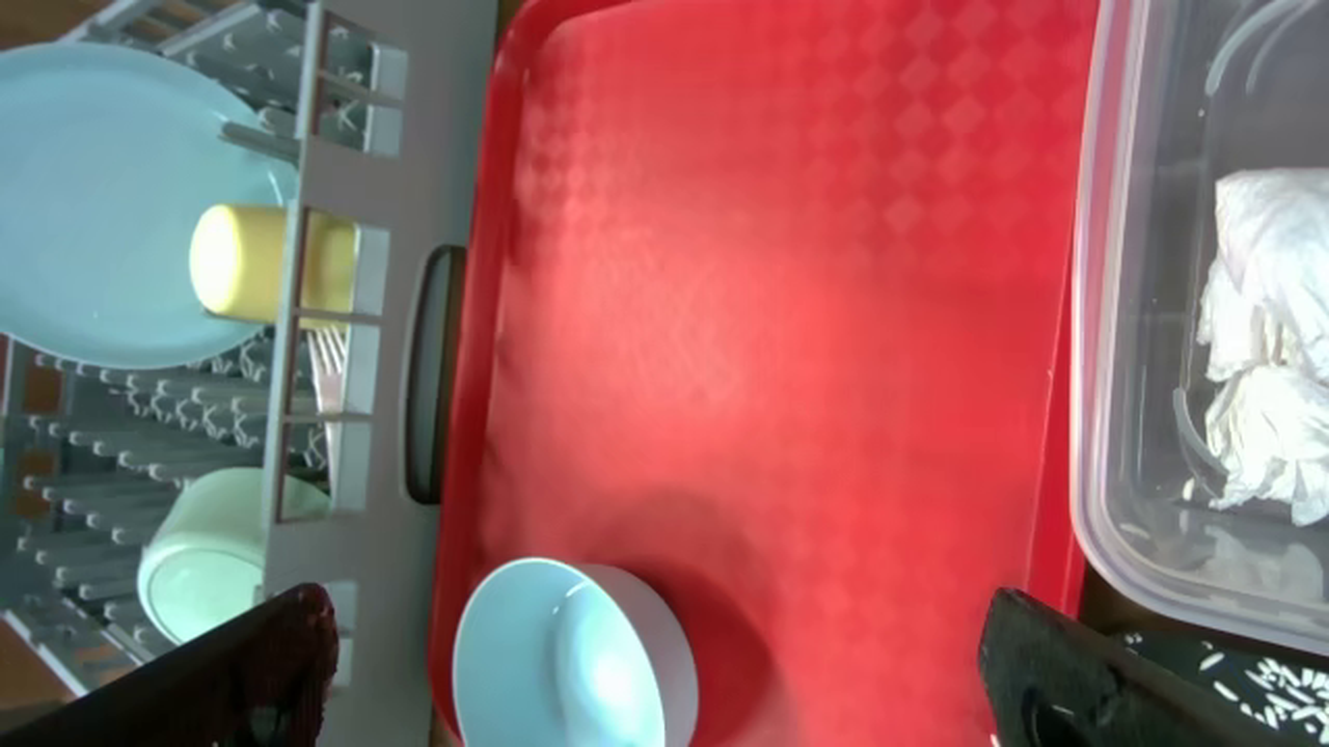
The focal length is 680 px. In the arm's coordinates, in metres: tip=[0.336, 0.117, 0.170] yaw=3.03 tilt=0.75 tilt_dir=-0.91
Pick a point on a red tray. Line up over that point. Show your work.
Red tray: at (754, 407)
Going straight down, the gripper lands at: (925, 501)
Offset right in the image ~ -0.067 m
Offset up in the image ~ 0.035 m
Image right, in the arm's axes = (cos(yaw), sin(yaw)) = (cos(3.03), sin(3.03)) = (-0.994, 0.111)
Image up, in the arm's axes = (-sin(yaw), cos(yaw)) = (-0.111, -0.994)
Move = offset right * image right + offset up * image up = -0.067 * (-0.994, 0.111) + 0.035 * (-0.111, -0.994) = (0.063, -0.042) m
Target = tip + move = (0.336, 0.117) + (0.063, -0.042) = (0.399, 0.075) m
Length of the move = sqrt(0.063**2 + (-0.042)**2) = 0.076 m
Already lined up (within 0.02 m)? 0.076 >= 0.02, so no
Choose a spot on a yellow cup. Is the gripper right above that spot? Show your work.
Yellow cup: at (237, 245)
Going straight down, the gripper lands at: (925, 501)
Offset right in the image ~ -0.295 m
Offset up in the image ~ 0.113 m
Image right, in the arm's axes = (cos(yaw), sin(yaw)) = (cos(3.03), sin(3.03)) = (-0.994, 0.111)
Image up, in the arm's axes = (-sin(yaw), cos(yaw)) = (-0.111, -0.994)
Move = offset right * image right + offset up * image up = -0.295 * (-0.994, 0.111) + 0.113 * (-0.111, -0.994) = (0.281, -0.145) m
Target = tip + move = (0.336, 0.117) + (0.281, -0.145) = (0.617, -0.028) m
Length of the move = sqrt(0.281**2 + (-0.145)**2) = 0.316 m
Lined up (within 0.02 m)? 0.316 >= 0.02, so no
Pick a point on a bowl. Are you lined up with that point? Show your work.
Bowl: at (574, 671)
Going straight down, the gripper lands at: (925, 501)
Offset right in the image ~ -0.165 m
Offset up in the image ~ -0.094 m
Image right, in the arm's axes = (cos(yaw), sin(yaw)) = (cos(3.03), sin(3.03)) = (-0.994, 0.111)
Image up, in the arm's axes = (-sin(yaw), cos(yaw)) = (-0.111, -0.994)
Move = offset right * image right + offset up * image up = -0.165 * (-0.994, 0.111) + (-0.094) * (-0.111, -0.994) = (0.174, 0.075) m
Target = tip + move = (0.336, 0.117) + (0.174, 0.075) = (0.510, 0.192) m
Length of the move = sqrt(0.174**2 + 0.075**2) = 0.189 m
Lined up (within 0.02 m)? 0.189 >= 0.02, so no
